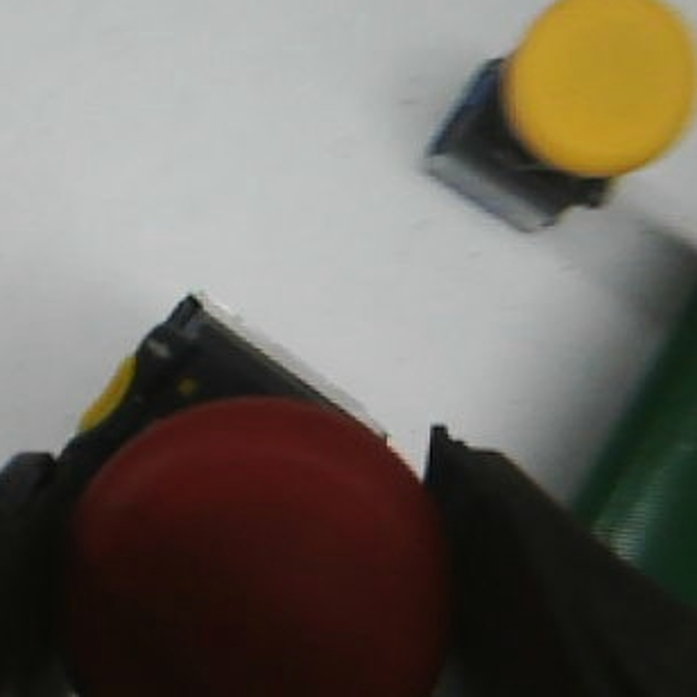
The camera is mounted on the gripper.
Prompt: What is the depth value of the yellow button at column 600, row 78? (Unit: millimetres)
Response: approx. 222mm

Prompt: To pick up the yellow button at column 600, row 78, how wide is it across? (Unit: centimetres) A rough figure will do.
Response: approx. 4cm

